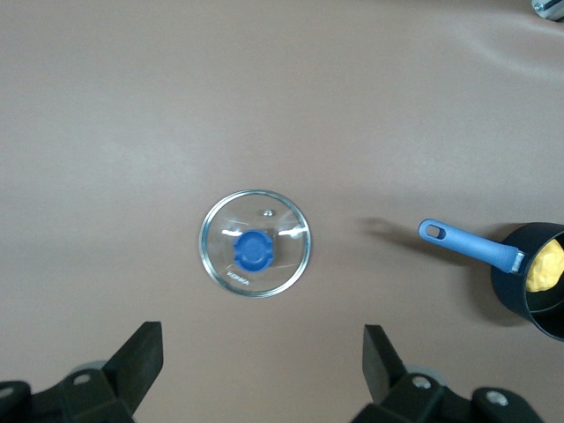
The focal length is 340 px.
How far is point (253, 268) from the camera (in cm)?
49.0
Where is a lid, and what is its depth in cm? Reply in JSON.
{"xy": [255, 243], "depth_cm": 48.7}
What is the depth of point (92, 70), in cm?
50.7
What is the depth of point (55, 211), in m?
0.527
